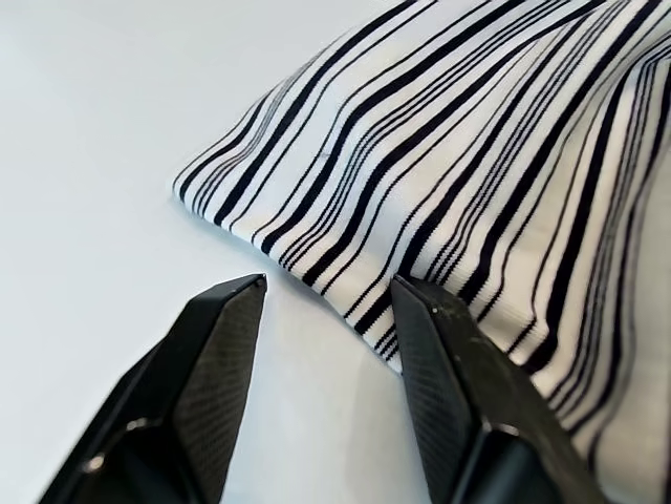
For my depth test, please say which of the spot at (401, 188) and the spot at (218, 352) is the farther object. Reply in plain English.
The spot at (401, 188) is further away.
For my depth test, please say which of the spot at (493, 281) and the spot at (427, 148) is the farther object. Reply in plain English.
The spot at (427, 148) is further away.
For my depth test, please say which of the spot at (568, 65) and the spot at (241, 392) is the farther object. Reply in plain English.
The spot at (568, 65) is further away.
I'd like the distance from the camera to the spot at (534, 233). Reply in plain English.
90 mm, roughly.
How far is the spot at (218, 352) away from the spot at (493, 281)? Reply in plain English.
Approximately 70 mm.
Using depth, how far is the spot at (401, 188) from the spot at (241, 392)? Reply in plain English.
I'd say 75 mm.
